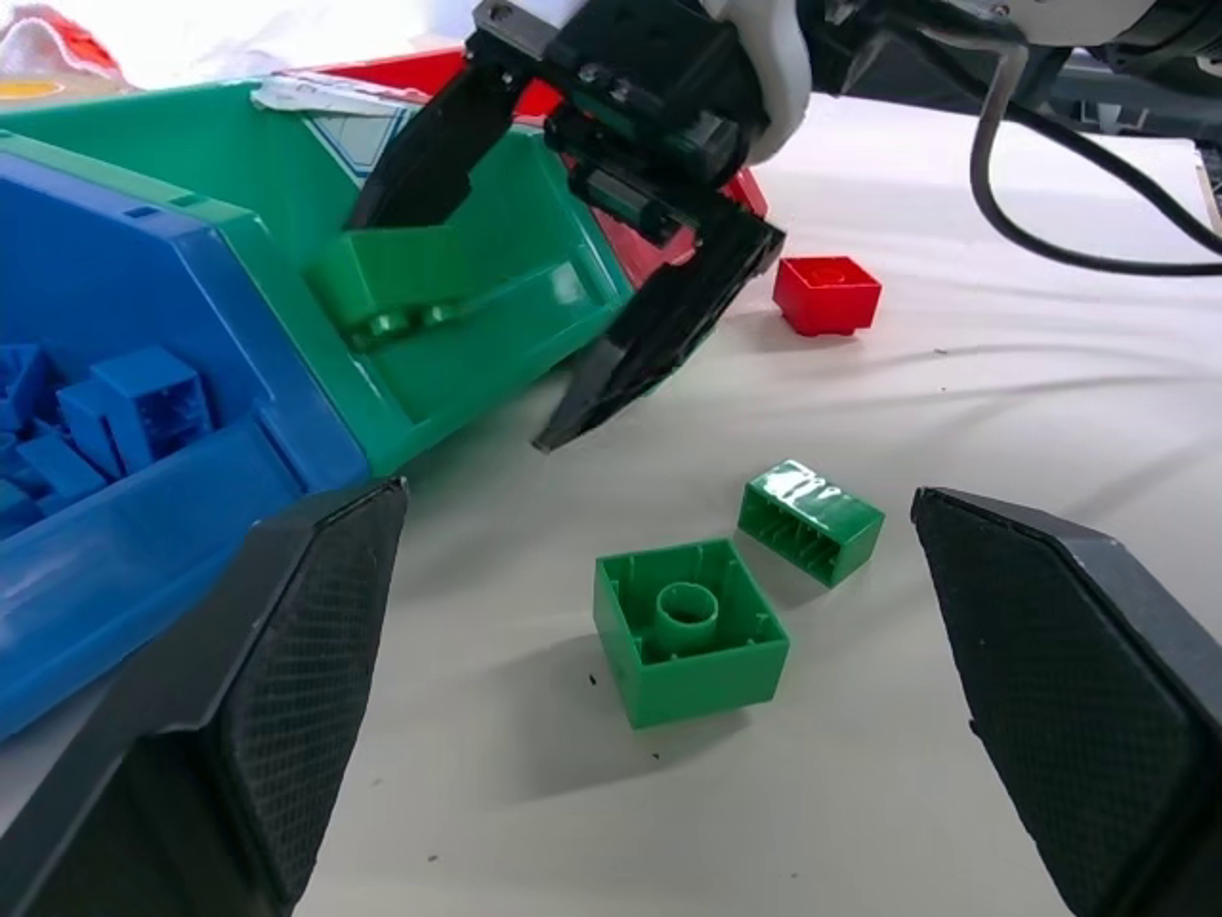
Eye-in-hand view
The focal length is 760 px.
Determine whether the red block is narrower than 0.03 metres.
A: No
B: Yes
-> A
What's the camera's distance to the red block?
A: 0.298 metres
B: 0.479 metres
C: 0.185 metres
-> A
